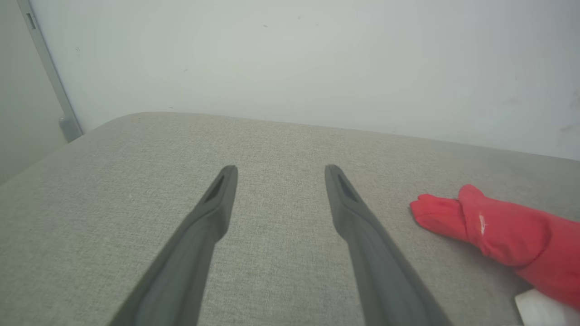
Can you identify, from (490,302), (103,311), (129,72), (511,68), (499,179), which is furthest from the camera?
(129,72)

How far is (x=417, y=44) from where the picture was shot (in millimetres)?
501

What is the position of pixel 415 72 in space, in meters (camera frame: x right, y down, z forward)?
(0.313, -0.206, 0.533)

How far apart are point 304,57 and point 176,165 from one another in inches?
15.67

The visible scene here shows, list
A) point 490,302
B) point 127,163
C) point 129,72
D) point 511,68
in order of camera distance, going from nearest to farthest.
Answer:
point 490,302 < point 127,163 < point 511,68 < point 129,72

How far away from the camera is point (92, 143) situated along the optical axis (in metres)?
0.34

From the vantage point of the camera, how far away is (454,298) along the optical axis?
0.589 feet

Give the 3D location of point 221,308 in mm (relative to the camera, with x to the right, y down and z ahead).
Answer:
(-50, 114, 165)

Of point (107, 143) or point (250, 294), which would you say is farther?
point (107, 143)

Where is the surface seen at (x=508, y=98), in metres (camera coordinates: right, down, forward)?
(0.570, -0.150, 0.544)

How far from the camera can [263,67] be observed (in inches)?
22.02

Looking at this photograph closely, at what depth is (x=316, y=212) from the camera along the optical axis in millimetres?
243

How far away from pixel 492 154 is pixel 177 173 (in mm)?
546

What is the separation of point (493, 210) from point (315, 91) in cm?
45.7

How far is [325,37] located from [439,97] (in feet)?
1.09

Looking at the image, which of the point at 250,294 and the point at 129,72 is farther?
the point at 129,72

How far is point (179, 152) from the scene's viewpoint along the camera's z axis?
1.058 ft

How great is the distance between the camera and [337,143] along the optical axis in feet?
1.25

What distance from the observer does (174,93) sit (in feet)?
2.04

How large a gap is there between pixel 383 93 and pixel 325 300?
0.53 m

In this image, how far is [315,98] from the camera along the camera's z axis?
591mm

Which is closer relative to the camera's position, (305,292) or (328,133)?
(305,292)

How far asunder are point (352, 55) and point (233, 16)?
0.955ft
